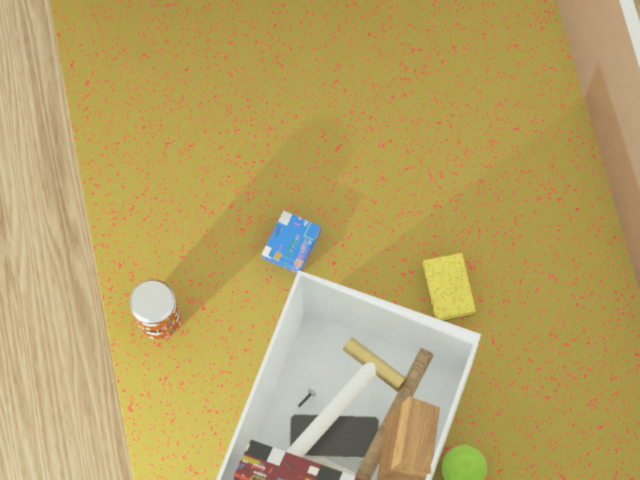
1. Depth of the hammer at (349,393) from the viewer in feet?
Close to 8.4 ft.
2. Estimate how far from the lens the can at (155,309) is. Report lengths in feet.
Approximately 8.8 ft.
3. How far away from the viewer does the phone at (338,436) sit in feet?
I'd say 8.7 ft.
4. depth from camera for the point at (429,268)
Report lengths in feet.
Maybe 9.1 ft.
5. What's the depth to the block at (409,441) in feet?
The depth is 8.1 ft.
